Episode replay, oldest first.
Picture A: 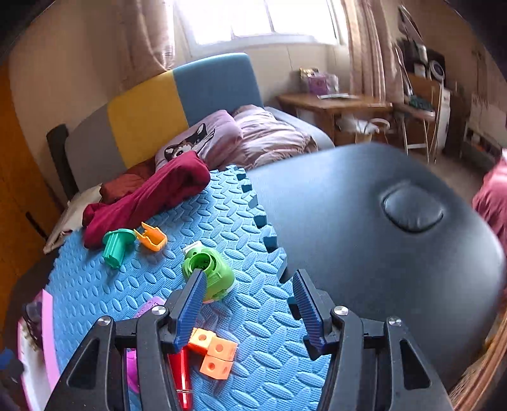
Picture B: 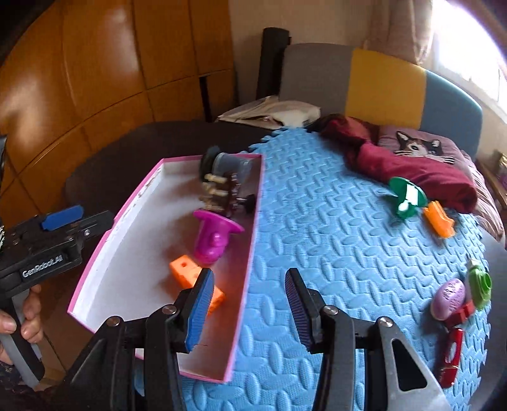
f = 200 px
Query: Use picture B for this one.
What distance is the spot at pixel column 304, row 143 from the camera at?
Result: The spot at pixel column 304, row 143 sits about 391 mm away.
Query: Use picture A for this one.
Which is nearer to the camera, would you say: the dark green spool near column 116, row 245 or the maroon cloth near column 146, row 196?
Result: The dark green spool is closer to the camera.
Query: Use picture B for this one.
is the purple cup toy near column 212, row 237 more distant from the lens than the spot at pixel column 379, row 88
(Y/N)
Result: N
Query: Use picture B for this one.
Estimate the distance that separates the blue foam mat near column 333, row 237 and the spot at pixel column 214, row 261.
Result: Straight line: 140 mm.
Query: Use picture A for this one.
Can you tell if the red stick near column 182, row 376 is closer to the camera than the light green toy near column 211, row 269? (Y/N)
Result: Y
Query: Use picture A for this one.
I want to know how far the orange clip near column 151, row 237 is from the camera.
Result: Roughly 279 mm.
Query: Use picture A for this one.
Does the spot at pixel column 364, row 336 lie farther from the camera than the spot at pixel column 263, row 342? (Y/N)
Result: N
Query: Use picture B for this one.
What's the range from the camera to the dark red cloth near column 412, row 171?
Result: It's roughly 262 mm from the lens.
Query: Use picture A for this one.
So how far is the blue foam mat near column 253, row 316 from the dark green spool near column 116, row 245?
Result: Roughly 247 mm in a straight line.
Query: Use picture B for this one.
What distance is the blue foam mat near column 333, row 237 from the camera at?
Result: Its depth is about 217 mm.
